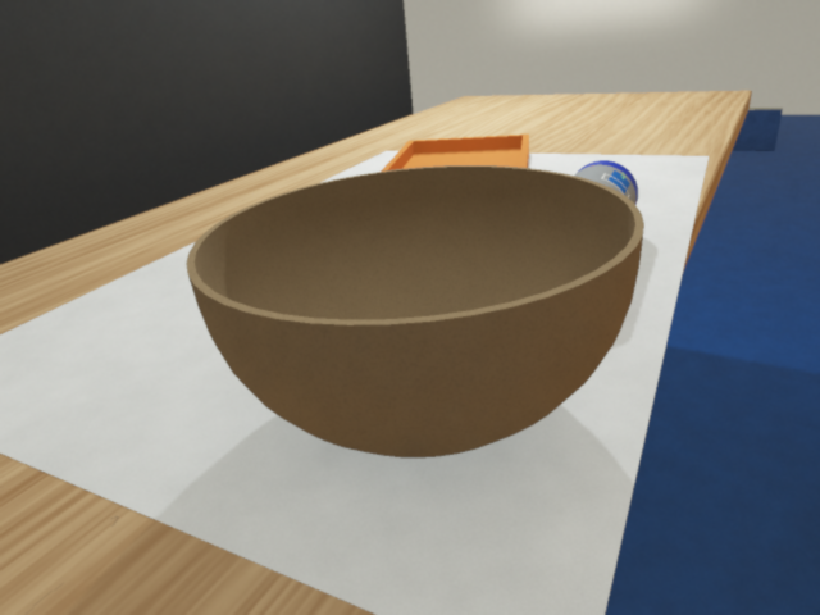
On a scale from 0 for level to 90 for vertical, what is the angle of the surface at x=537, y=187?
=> About 89 deg.
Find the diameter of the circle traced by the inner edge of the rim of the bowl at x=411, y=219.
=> About 17.6 centimeters.
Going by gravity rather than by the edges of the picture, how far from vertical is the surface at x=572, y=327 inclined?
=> About 4 deg.
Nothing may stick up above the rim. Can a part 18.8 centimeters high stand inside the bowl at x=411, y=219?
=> No.
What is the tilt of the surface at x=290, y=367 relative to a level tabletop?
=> About 84 deg.
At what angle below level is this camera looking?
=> About 27 deg.
